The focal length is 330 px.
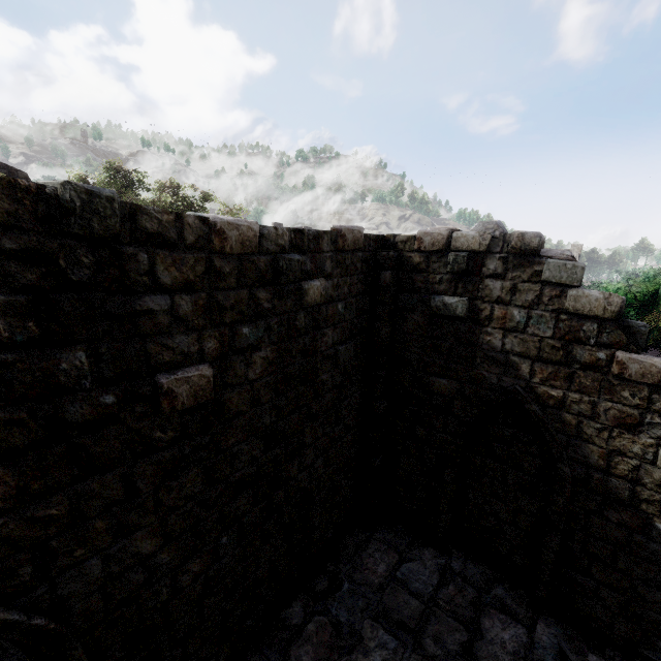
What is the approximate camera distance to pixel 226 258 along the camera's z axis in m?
3.64

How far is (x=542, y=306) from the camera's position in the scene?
221 inches

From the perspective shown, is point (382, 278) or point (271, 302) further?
point (382, 278)

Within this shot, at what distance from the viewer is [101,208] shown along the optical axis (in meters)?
2.50

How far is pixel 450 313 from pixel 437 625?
575 centimetres

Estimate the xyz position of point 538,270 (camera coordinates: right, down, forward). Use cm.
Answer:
(351, -102, 557)

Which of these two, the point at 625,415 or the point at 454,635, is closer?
the point at 625,415

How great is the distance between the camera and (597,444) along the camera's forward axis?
216 inches

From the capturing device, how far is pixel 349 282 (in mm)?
5996

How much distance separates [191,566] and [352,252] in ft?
16.9

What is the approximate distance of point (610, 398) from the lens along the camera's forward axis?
17.4ft

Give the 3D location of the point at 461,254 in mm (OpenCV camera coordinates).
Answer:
(2421, -1407, 6125)

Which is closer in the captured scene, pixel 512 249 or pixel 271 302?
pixel 271 302

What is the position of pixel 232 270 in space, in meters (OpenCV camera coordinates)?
(-1.11, -0.68, 3.74)

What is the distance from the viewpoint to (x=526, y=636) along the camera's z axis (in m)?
5.93

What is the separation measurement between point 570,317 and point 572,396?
4.35ft

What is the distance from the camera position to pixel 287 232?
172 inches

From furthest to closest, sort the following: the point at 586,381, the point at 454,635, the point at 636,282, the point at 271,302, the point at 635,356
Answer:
the point at 636,282 → the point at 454,635 → the point at 586,381 → the point at 635,356 → the point at 271,302

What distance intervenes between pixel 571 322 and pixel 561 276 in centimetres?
78

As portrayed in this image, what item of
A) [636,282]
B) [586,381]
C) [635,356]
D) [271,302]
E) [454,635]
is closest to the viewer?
[271,302]

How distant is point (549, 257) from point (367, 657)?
7344 mm

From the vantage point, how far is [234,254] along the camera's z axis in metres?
3.68

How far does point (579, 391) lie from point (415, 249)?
377 centimetres
